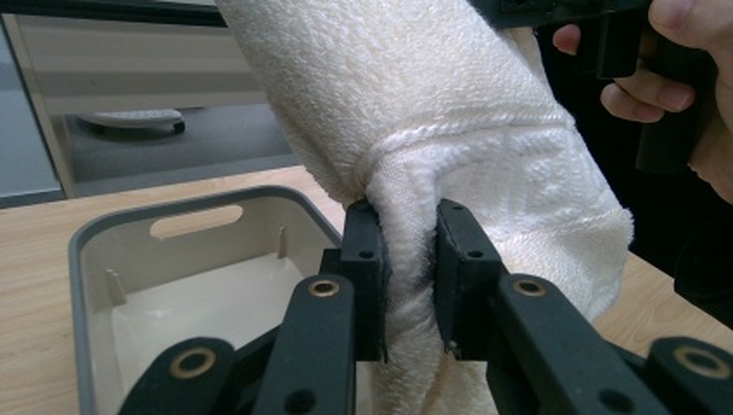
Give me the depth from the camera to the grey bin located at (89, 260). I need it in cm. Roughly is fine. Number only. 29
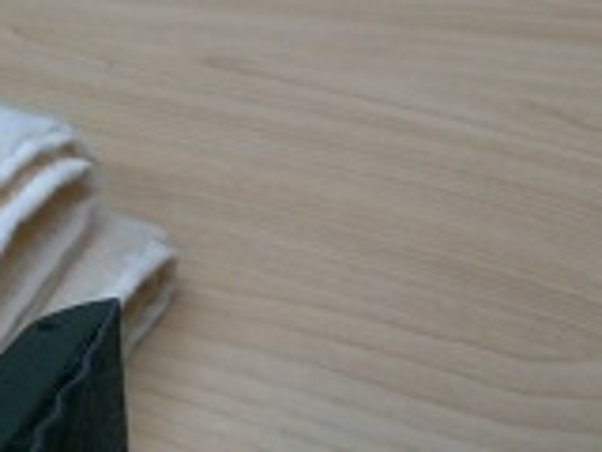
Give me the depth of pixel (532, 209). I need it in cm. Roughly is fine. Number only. 23
